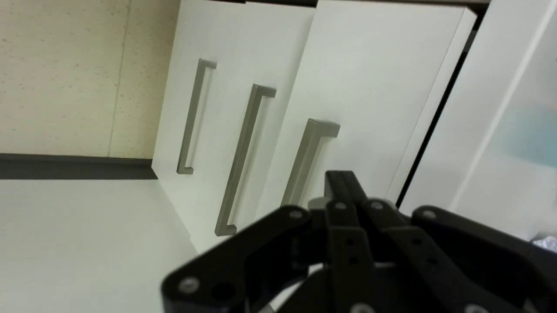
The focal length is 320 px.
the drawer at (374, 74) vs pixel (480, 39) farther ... The drawer at (374, 74).
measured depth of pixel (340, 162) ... 30.9 centimeters.
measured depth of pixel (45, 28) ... 75.7 centimeters.
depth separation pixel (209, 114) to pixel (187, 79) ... 11.8 centimeters.
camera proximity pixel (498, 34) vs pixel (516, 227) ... Pixel (498, 34).
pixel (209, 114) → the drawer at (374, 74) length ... 42.5 centimeters.
